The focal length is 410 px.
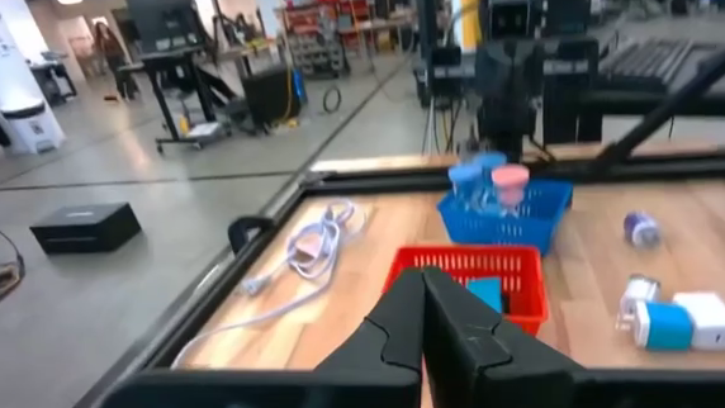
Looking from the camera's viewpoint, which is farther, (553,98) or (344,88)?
(344,88)

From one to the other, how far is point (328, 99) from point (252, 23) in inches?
48.33

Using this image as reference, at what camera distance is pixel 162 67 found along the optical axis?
3.781 metres

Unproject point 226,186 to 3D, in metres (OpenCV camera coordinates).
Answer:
(-1.042, -0.131, 3.207)

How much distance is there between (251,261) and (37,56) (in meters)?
6.018

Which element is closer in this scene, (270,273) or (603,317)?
(603,317)

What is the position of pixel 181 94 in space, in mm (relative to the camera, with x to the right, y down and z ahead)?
(-1844, -1122, 4300)

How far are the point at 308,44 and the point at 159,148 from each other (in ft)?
7.022

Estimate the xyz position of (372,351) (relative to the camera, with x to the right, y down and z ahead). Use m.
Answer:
(0.001, 0.022, 0.062)

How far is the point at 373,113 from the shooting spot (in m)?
4.261

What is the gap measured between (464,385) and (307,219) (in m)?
0.622

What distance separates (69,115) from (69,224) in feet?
12.911

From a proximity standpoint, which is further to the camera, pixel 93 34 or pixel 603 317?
pixel 93 34

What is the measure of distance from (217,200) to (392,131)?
1.590m

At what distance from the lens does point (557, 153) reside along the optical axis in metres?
0.725

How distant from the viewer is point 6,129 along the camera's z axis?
4.700 meters

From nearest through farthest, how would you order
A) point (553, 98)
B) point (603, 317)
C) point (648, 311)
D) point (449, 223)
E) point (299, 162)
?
point (648, 311) → point (603, 317) → point (449, 223) → point (553, 98) → point (299, 162)

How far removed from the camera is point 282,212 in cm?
69.5

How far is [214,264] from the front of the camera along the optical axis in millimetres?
2251

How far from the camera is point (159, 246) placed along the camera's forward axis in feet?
8.386

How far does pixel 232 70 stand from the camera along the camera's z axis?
15.869ft

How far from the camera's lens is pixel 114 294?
217.2cm

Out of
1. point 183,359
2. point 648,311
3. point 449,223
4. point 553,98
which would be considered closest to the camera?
point 648,311
